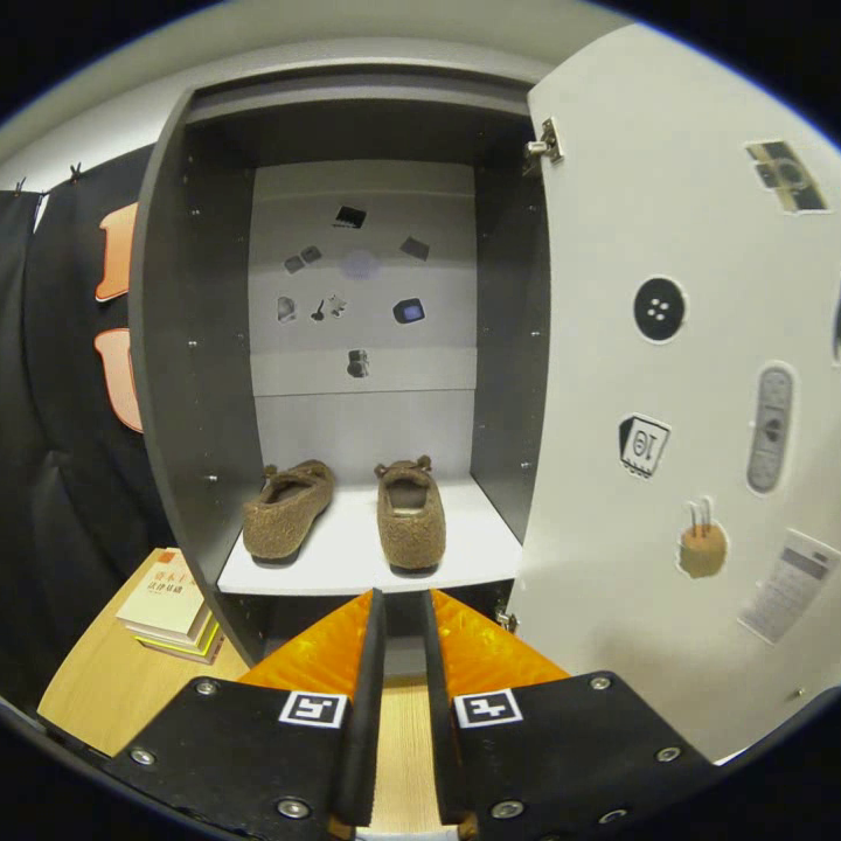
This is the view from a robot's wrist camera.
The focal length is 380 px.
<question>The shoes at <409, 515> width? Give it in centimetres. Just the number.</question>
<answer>7.4</answer>
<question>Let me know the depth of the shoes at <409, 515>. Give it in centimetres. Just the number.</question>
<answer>39.7</answer>
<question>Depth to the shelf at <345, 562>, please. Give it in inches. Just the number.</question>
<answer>16.8</answer>
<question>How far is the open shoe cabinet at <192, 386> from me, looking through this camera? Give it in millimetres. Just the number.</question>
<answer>373</answer>
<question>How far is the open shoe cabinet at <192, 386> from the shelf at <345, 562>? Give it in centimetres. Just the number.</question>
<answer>29.0</answer>
